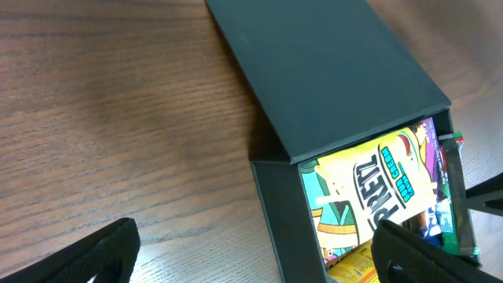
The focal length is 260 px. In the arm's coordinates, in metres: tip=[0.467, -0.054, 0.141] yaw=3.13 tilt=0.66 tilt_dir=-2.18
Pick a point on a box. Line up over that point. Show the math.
Box: at (343, 87)
Going straight down, the gripper lands at: (186, 189)
Gap right in the picture ≈ 0.122 m
Gap up in the picture ≈ 0.092 m
Picture right, in the arm's axes = (cos(yaw), sin(yaw)) = (cos(3.13), sin(3.13)) = (-1.000, 0.012)
Picture up, in the arm's axes = (-sin(yaw), cos(yaw)) = (-0.012, -1.000)
Move = gap right × picture right + gap up × picture up = 0.122 × (-1.000, 0.012) + 0.092 × (-0.012, -1.000) = (-0.123, -0.091) m
New position = tip + move = (0.467, -0.054) + (-0.123, -0.091) = (0.344, -0.145) m
Length of the move = √((-0.123)² + (-0.091)²) = 0.153 m
Lined up before the move (within 0.02 m)? 0.153 ≥ 0.02, so no
